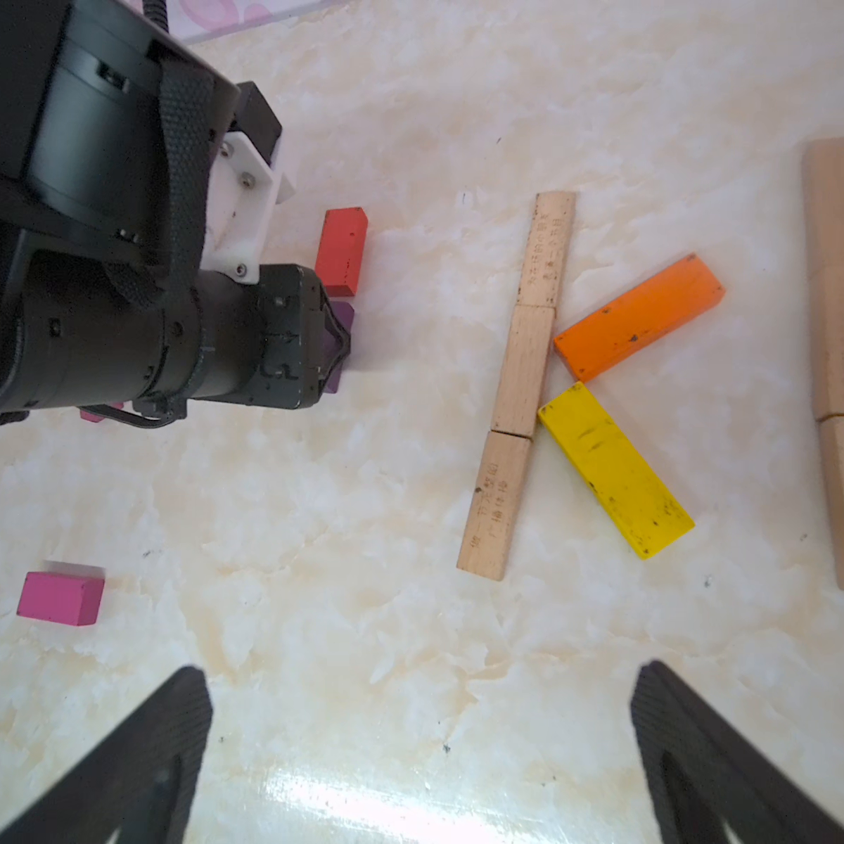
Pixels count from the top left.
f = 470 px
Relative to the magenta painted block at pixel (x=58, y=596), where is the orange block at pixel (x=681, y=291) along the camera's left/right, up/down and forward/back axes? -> 402mm right, 183mm up and 69mm back.
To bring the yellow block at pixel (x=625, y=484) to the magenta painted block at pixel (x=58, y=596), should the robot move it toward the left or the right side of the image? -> Left.
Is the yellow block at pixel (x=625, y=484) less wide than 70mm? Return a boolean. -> True
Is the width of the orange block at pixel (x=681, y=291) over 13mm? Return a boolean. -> True
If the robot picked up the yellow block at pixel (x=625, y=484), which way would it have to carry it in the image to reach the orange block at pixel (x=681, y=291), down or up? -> Up.
